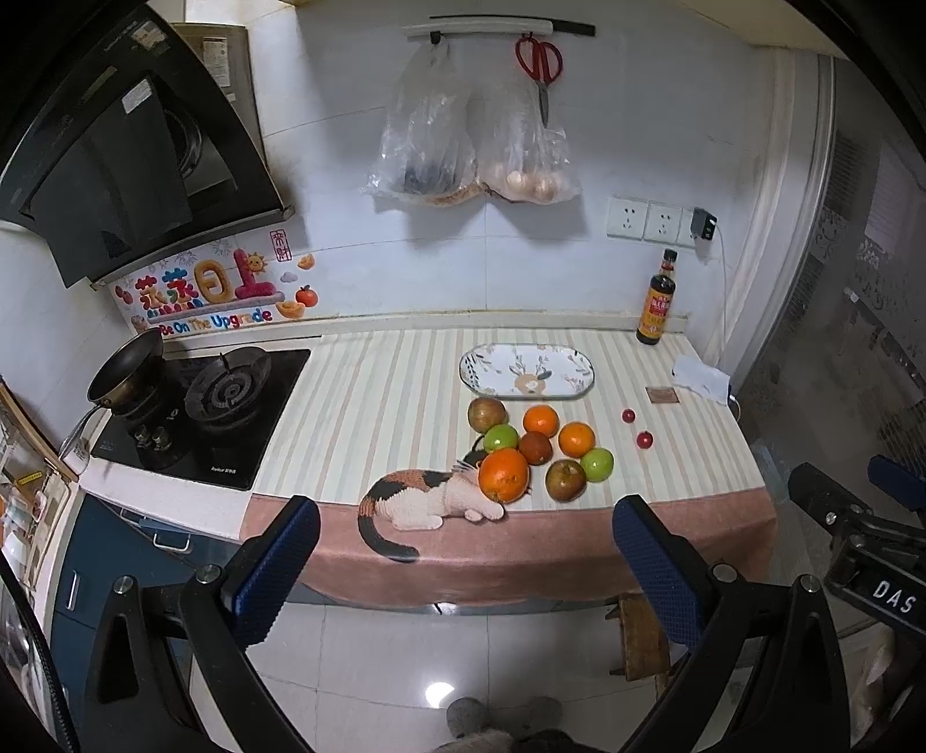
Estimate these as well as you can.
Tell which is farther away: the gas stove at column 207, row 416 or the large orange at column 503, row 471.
The gas stove.
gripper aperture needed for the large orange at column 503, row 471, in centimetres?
7.4 cm.
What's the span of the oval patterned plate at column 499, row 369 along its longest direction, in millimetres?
274 mm.
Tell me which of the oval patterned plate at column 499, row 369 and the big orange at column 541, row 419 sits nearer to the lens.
The big orange.
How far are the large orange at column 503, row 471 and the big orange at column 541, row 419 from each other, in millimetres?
136 mm.
